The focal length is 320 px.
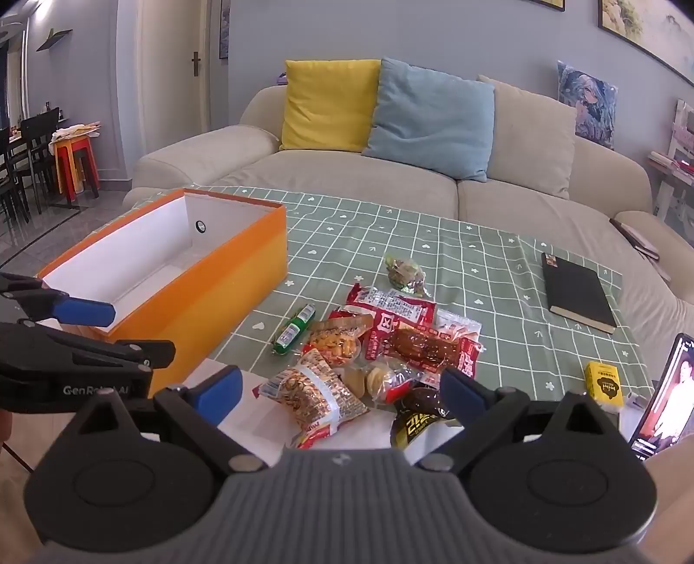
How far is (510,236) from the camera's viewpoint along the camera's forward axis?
654 millimetres

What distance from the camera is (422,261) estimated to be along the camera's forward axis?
1.809 feet

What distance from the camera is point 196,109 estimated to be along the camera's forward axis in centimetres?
249.9

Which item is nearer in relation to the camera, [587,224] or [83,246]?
[83,246]

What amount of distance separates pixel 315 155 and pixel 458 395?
107.8 centimetres

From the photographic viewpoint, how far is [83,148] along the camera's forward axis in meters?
1.708

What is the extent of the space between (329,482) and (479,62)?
5.080 feet

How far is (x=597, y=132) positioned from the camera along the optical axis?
3.162ft

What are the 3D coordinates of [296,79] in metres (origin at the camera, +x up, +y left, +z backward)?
(0.851, 0.183, -1.090)

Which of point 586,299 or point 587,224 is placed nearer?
point 586,299

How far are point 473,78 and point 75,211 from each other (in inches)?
105.95

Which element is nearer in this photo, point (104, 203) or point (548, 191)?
point (548, 191)

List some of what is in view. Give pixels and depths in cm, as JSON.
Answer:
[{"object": "green tube", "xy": [294, 330], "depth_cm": 37.3}, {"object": "round biscuits", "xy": [369, 380], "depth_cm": 31.3}, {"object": "worktop", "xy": [456, 260], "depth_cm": 56.5}, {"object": "striped noodle packet", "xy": [316, 397], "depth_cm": 26.6}]

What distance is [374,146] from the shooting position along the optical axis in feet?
3.488

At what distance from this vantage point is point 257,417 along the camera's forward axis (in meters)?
0.299

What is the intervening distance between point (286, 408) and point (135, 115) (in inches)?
101.03

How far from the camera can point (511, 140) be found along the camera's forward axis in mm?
954

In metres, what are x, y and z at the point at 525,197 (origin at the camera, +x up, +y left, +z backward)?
(0.294, -0.568, -0.864)
